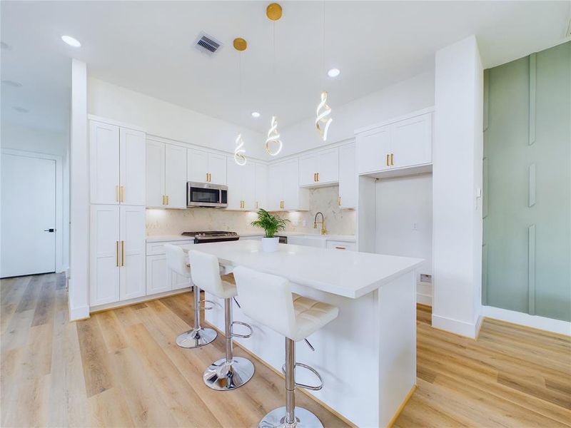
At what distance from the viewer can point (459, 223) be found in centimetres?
247

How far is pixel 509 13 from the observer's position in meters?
2.14

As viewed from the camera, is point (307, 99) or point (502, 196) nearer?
point (502, 196)

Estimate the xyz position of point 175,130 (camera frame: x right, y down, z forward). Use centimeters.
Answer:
(-188, -143, 402)

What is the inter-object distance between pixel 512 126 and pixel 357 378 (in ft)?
10.8

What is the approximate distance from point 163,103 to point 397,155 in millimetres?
3721

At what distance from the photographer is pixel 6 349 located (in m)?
2.19

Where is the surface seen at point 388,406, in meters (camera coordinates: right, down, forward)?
(0.61, 1.13, 1.38)

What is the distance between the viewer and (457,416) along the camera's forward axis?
1467 mm

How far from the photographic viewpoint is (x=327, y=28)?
235 cm

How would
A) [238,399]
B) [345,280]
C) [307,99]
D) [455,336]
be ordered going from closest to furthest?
1. [345,280]
2. [238,399]
3. [455,336]
4. [307,99]

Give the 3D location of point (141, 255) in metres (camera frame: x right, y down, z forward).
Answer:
(-2.06, 0.60, 3.38)

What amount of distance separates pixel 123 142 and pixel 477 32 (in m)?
4.33

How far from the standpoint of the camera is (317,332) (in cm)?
159

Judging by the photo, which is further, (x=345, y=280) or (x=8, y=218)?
(x=8, y=218)

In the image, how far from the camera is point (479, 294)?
2.78 metres

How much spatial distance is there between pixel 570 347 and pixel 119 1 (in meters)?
5.19

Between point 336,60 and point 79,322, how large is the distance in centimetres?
437

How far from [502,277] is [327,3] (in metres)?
3.52

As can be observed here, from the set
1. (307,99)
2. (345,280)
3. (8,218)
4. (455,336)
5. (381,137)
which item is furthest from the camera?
(8,218)

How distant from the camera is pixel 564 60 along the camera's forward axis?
98.0 inches

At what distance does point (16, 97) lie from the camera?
363 cm
